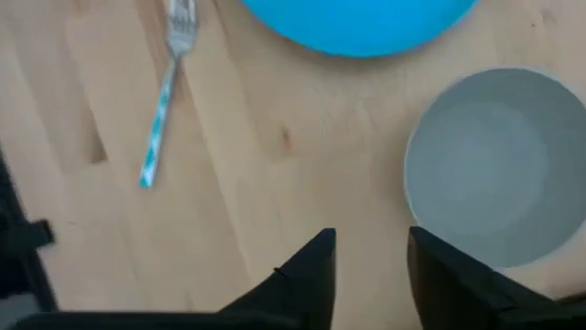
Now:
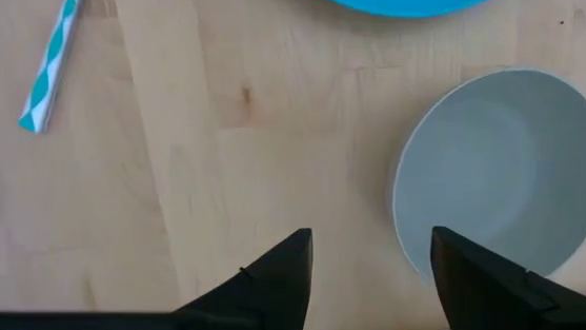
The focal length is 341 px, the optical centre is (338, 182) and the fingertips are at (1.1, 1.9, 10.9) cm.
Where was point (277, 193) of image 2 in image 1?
[318, 206]
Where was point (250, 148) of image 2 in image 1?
[293, 174]
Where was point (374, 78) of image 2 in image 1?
[379, 103]
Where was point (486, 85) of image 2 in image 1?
[467, 88]
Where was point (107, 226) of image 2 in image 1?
[199, 251]
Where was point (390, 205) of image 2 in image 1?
[407, 204]
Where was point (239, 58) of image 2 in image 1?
[276, 109]
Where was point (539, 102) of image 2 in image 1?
[523, 94]
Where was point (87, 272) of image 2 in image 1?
[188, 289]
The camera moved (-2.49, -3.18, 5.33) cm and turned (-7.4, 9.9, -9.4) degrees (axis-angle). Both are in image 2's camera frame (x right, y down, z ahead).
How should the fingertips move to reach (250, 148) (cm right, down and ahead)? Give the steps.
Match in image 1: (293, 174)
Lens distortion: small
Corrected for the turn = (293, 174) rotated by (7.4, -9.9, 9.4) degrees = (236, 116)
Parallax in y = 116 - 148 = -32 px
Pixels from centre = 116 - 182 = -66 px
Depth = (focal length * move down - pixels from centre * move ahead) / parallax = (341 * (-3.18) - (-66) * 5.33) / (-32) = (-1084.38 - (-351.78)) / (-32) = -732.6 / (-32) = 22.9 cm
Right of the camera = (x - centre x) * depth / focal length = (250 - 338) * 22.9 / 341 = -5.9 cm
Down from the camera = (y - centre y) * depth / focal length = (148 - 182) * 22.9 / 341 = -2.3 cm
From the fingertips = (right, down, depth) - fingertips = (-5.9, -2.3, 22.9) - (1.1, 1.9, 10.9) = (-7.0, -4.2, 12.0) cm
Between the fingers? no
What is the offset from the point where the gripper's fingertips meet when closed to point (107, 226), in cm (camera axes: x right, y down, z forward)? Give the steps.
Match in image 1: (199, 251)
Lens distortion: small
Corrected for the turn = (199, 251) rotated by (7.4, -9.9, 9.4) degrees = (120, 180)
Parallax in y = 180 - 226 = -46 px
Pixels from centre = 180 - 182 = -2 px
Depth = (focal length * move down - pixels from centre * move ahead) / parallax = (341 * (-3.18) - (-2) * 5.33) / (-46) = (-1084.38 - (-10.66)) / (-46) = -1073.72 / (-46) = 23.3 cm
Right of the camera ~ -16.0 cm
Down from the camera ~ 3.0 cm
From the fingertips = (right, down, depth) - fingertips = (-16.0, 3.0, 23.3) - (1.1, 1.9, 10.9) = (-17.1, 1.1, 12.4) cm
Between the fingers? no
